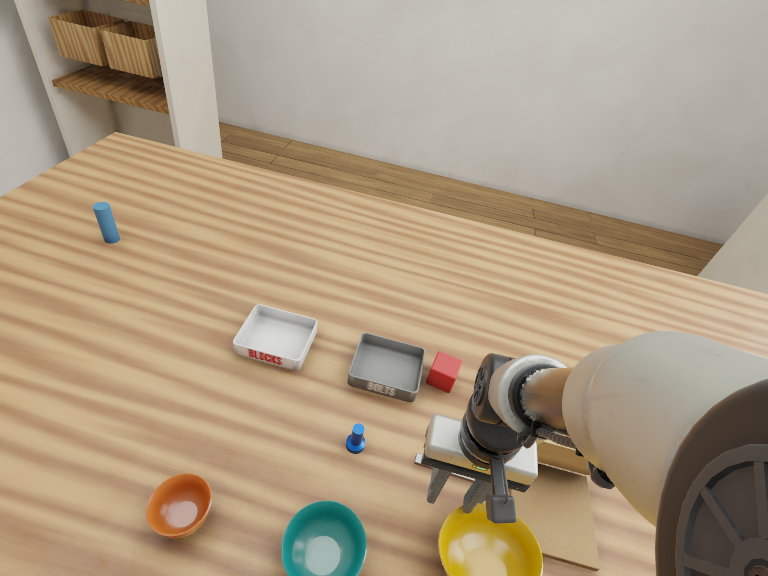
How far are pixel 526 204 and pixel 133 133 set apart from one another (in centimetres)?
255.4

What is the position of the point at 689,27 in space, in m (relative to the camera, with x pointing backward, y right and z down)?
(-2.319, 1.625, -1.385)

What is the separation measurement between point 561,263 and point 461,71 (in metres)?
1.952

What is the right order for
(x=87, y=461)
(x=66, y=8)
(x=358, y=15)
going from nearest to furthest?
1. (x=87, y=461)
2. (x=66, y=8)
3. (x=358, y=15)

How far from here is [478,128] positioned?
9.462 ft

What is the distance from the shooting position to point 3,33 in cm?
201.3

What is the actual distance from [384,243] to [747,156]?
2.769 metres

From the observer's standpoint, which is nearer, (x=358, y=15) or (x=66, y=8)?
(x=66, y=8)

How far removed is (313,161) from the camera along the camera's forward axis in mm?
3020

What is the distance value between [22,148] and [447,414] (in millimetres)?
2631

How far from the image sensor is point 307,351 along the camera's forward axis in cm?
83.6

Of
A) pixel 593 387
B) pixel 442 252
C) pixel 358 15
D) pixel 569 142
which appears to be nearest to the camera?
pixel 593 387

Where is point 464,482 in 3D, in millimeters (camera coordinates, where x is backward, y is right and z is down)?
(-704, 130, 314)

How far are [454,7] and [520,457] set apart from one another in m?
2.677

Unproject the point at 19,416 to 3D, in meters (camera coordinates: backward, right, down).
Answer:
(-0.673, -0.563, 0.198)

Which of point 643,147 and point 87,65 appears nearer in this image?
point 87,65

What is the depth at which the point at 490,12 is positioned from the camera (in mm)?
2460

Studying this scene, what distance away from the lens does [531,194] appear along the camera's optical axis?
10.176 feet

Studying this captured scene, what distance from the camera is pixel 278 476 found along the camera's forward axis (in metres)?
0.667

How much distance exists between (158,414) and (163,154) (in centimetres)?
89.2

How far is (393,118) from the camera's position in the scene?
9.707ft

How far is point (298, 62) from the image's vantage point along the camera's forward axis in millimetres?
2853

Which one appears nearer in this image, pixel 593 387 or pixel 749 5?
pixel 593 387
